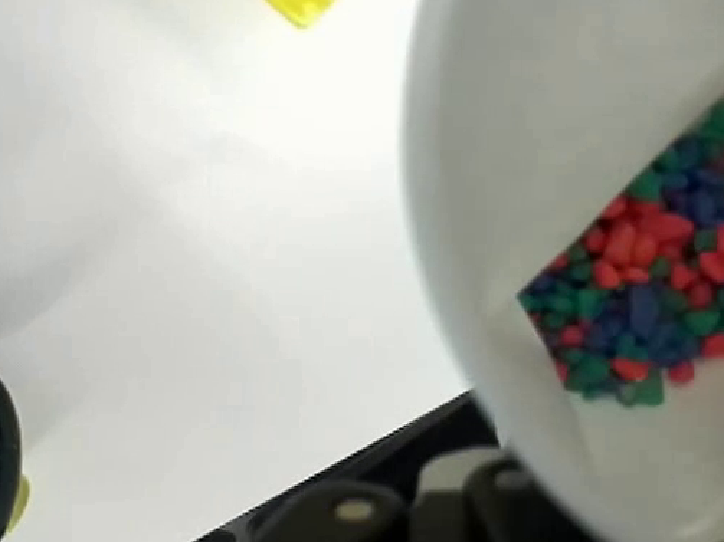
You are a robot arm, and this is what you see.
Looking through the camera, the spot at pixel <337, 309> is about 34.5 cm away.
Of the spot at pixel <131, 398> and the spot at pixel <151, 56>, the more remote from the camera is the spot at pixel <131, 398>.
The spot at pixel <13, 272> has a depth from the camera of 30.9 cm.
The straight-line distance between the spot at pixel <166, 177> and the spot at pixel <337, 309> is 7.4 cm.
Of the spot at pixel <311, 347> and the spot at pixel <166, 177>, the more remote from the camera is the spot at pixel <311, 347>.
Relative to the camera, the spot at pixel <409, 272> sits at a depth of 34.3 cm.
From the spot at pixel <13, 272> to the spot at pixel <409, 272> it is 11.7 cm.
